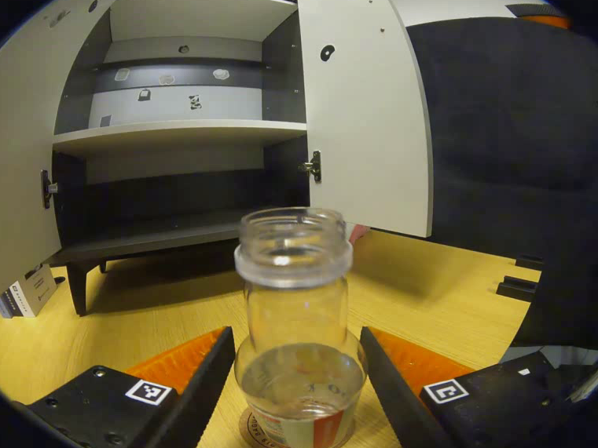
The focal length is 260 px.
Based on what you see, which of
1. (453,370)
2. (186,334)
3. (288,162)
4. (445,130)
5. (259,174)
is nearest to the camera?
(453,370)

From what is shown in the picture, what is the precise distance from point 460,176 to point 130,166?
1.112 metres

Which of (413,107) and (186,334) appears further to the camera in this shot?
(186,334)

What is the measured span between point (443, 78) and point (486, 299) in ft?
3.631

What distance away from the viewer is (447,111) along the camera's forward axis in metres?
0.843

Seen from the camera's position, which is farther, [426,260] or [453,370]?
[426,260]

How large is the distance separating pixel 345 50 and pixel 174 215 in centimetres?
52.9

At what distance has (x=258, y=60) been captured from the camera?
0.601 metres

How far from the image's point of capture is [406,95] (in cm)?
24.7

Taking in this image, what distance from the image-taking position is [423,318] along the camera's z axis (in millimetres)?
322

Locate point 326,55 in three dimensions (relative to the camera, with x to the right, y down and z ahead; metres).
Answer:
(0.050, -0.338, 0.347)

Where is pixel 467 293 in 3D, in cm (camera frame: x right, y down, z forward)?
(31.0, 14.5, 36.9)

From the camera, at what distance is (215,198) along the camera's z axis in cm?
60.4

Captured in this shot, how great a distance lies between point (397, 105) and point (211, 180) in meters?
0.474

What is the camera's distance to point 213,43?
521 mm

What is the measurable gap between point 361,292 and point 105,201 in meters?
0.599

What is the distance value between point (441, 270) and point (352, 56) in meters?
0.505

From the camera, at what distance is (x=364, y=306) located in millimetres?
375

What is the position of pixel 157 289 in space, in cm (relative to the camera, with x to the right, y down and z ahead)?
(-28.0, 14.9, 42.6)

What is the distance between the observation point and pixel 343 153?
1.217ft

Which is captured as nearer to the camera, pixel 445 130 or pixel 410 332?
pixel 410 332

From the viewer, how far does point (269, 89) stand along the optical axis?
1.901 ft

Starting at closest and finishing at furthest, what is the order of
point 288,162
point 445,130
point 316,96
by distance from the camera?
point 316,96 → point 288,162 → point 445,130
